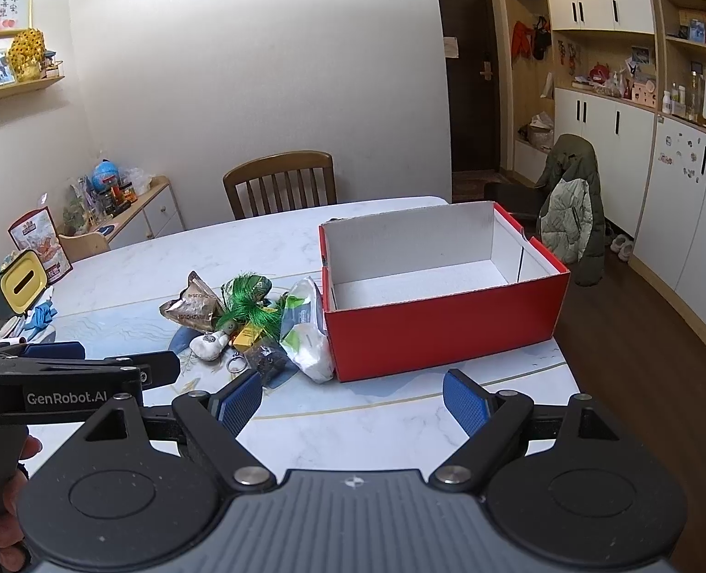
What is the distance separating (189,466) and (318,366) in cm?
32.4

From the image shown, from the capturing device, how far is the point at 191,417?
7.5cm

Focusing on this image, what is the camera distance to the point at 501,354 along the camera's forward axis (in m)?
0.391

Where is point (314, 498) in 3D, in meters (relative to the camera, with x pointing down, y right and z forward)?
(0.035, -0.006, 0.049)

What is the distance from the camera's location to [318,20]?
105.7 cm

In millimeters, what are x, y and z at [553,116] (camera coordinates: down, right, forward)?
(-1374, 1607, 2160)

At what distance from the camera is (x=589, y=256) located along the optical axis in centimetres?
118.0

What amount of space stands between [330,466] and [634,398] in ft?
4.524

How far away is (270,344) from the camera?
410 millimetres

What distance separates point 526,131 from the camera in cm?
254.4

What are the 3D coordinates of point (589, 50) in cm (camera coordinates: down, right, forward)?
(-178.9, 176.9, 164.1)

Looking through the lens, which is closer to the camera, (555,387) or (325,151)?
(555,387)

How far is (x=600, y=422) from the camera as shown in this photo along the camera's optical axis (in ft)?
0.221

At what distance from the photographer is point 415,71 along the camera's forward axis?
4.005 ft

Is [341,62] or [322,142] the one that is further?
[322,142]

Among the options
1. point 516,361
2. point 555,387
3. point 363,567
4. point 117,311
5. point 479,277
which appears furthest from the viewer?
point 117,311

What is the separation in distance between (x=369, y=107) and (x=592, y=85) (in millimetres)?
1784

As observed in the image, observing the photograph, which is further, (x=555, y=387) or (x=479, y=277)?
(x=479, y=277)

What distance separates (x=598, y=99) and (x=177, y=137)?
2.403 m

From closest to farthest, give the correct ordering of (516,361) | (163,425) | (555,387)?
(163,425) → (555,387) → (516,361)

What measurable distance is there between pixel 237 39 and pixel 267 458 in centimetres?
143.6

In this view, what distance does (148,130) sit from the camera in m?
1.202

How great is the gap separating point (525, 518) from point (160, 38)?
1.649 m
